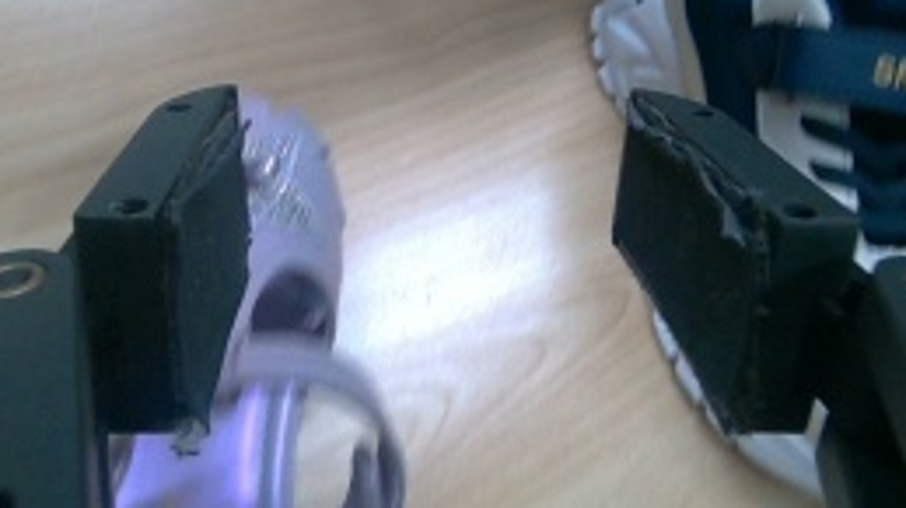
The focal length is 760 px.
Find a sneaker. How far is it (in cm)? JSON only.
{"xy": [764, 26], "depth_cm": 23.1}
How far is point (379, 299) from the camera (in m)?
0.232
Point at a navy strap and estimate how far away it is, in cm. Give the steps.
Location: (883, 71)
Opposite edges: (855, 103), (865, 34)
Size in the image = sqrt((865 - 855)^2 + (103 - 34)^2) = 70 px
Actual size: about 1.9 cm
Depth = focal length * actual size / size in the image = 760 * 1.9 / 70 = 20.6 cm
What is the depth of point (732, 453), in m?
0.230
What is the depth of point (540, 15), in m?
0.335
